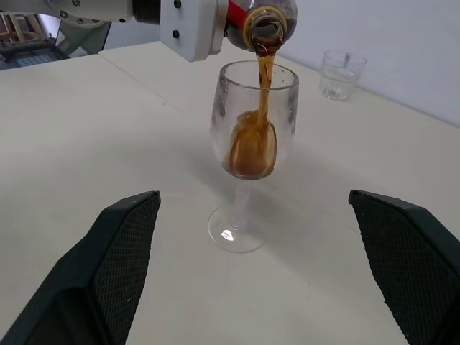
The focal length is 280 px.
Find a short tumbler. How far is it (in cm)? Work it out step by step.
Position in the image: (342, 72)
Opposite edges: (332, 99), (347, 52)
Apparent span = √((347 − 332)² + (99 − 52)²) = 49 px
Real span ≈ 10.4 cm
Distance from the camera = focal length × real span / apparent span = 280 × 10.4 / 49 = 59.4 cm
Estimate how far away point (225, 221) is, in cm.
33.2
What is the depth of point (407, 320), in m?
0.07
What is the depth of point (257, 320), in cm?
25.0
